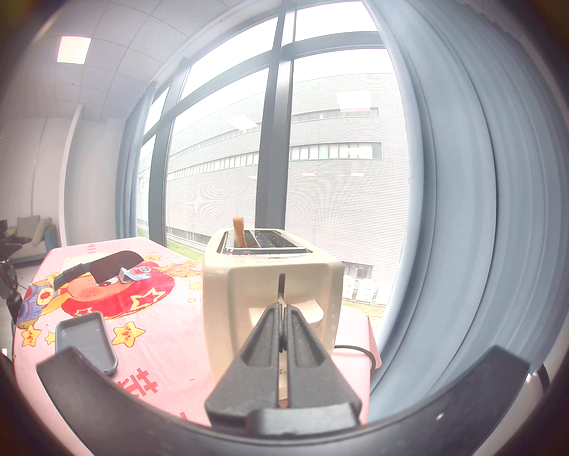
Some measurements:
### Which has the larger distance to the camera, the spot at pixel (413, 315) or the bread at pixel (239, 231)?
The spot at pixel (413, 315)

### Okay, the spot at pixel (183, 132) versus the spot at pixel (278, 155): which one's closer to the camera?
The spot at pixel (278, 155)

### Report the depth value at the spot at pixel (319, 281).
Roughly 4.8 inches

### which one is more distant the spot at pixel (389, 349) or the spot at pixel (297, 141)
The spot at pixel (297, 141)

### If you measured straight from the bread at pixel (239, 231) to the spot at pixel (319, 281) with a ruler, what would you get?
Roughly 3.9 inches

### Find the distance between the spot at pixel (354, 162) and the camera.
Roughly 21.8 inches

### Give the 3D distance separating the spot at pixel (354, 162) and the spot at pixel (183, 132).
Roughly 62.4 inches

